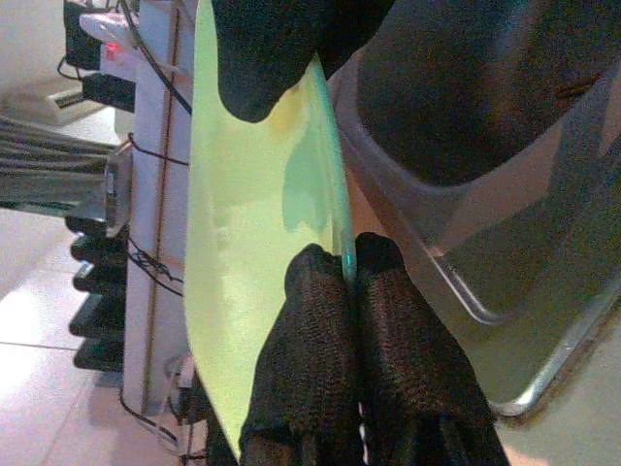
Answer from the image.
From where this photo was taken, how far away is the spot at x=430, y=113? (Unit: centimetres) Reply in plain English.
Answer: Seen from the camera, the spot at x=430, y=113 lies at a depth of 39.4 cm.
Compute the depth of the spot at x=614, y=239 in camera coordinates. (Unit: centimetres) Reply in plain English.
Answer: The distance from the camera to the spot at x=614, y=239 is 10.3 cm.
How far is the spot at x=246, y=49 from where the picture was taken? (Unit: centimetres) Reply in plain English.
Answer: The distance between the lens and the spot at x=246, y=49 is 10.0 cm.
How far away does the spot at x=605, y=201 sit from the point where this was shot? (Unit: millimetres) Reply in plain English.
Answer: The depth of the spot at x=605, y=201 is 107 mm.
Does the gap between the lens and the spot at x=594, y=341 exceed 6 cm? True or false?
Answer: true
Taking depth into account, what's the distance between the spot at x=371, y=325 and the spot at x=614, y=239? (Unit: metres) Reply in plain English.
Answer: The 3D distance between the spot at x=371, y=325 and the spot at x=614, y=239 comes to 0.079 m.
